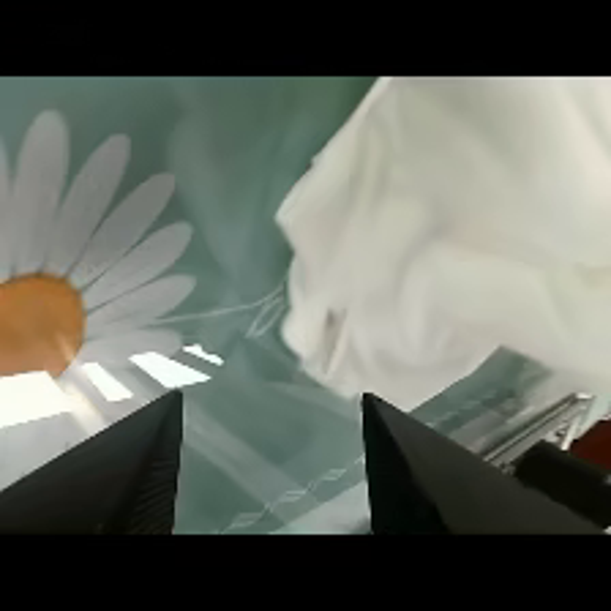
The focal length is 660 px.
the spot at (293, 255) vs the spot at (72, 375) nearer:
the spot at (72, 375)
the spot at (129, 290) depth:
21.2 centimetres
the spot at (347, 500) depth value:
38.2 centimetres
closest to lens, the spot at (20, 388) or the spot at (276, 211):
the spot at (20, 388)
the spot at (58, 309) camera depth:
19.6 centimetres
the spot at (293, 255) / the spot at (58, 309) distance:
10.0 centimetres
